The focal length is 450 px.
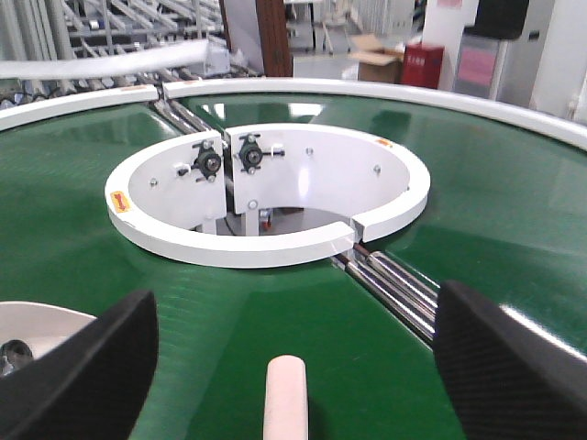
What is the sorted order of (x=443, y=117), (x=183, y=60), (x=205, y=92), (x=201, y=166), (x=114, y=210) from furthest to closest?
1. (x=183, y=60)
2. (x=205, y=92)
3. (x=443, y=117)
4. (x=201, y=166)
5. (x=114, y=210)

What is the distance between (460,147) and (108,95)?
1.067 meters

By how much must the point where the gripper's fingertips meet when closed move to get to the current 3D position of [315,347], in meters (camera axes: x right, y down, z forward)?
(0.026, 0.143, 0.431)

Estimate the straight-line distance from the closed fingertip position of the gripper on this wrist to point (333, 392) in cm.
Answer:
41.3

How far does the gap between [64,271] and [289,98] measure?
3.573ft

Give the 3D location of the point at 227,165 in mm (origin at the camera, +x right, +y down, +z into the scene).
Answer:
(-173, -103, 1164)

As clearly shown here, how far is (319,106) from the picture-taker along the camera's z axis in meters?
1.511

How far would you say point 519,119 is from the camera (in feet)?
4.401

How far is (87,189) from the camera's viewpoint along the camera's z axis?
3.025ft

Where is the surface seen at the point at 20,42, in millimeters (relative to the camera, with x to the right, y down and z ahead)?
(-1299, -775, 2164)

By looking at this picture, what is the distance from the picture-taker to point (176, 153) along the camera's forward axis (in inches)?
41.30

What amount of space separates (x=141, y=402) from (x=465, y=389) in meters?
0.075

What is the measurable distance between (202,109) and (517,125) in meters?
0.957

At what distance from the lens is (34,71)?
1.862m

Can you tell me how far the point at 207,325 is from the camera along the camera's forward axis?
0.582 metres

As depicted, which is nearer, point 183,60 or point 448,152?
point 448,152

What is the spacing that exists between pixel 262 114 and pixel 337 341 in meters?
0.997

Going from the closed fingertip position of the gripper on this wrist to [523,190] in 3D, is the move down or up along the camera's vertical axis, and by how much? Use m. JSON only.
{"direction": "up", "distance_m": 0.062}

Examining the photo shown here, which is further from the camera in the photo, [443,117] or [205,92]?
[205,92]

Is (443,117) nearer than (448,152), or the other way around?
(448,152)

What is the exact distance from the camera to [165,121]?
4.365ft

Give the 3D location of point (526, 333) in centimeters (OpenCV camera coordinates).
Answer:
(4.5, 2.5, 9.0)

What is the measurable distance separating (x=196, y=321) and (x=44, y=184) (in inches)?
22.11

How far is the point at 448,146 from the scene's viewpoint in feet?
3.903

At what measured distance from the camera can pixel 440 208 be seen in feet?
2.893

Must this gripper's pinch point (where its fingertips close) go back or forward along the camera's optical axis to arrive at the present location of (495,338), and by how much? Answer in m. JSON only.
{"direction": "back", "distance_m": 0.031}

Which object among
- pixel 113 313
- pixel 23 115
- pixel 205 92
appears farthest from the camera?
pixel 205 92
